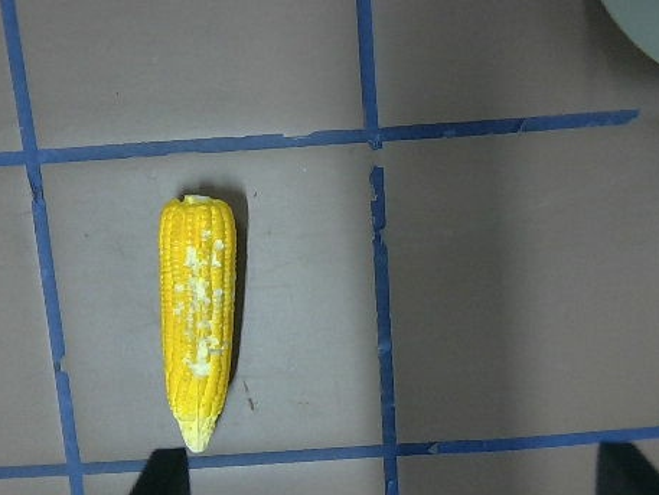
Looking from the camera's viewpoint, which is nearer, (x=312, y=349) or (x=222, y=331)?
(x=222, y=331)

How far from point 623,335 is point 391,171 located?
8.36 inches

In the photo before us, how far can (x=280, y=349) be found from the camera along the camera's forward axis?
0.500 meters

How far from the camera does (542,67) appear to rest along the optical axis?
0.454m

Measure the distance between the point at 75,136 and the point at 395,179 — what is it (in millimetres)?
226

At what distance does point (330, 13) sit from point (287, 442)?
1.036 feet

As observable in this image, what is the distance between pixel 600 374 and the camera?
0.503 metres

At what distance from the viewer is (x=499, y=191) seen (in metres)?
0.473

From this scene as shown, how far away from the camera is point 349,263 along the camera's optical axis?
485 millimetres

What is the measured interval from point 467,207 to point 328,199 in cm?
10.0

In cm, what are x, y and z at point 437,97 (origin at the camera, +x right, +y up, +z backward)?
(7.5, 10.4, -45.9)

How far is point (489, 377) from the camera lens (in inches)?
19.84

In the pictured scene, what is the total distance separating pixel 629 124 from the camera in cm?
46.3

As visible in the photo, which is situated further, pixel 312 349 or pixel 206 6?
pixel 312 349

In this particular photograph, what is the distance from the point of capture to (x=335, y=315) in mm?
494

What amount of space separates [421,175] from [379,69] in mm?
79

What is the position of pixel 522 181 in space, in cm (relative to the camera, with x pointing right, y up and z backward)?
(13.7, 4.7, -47.1)

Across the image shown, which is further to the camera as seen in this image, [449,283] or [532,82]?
[449,283]

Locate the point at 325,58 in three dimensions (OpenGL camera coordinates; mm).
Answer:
(-3, 130, -454)

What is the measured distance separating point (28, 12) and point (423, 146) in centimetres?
28.4

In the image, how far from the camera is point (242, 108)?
0.462 meters
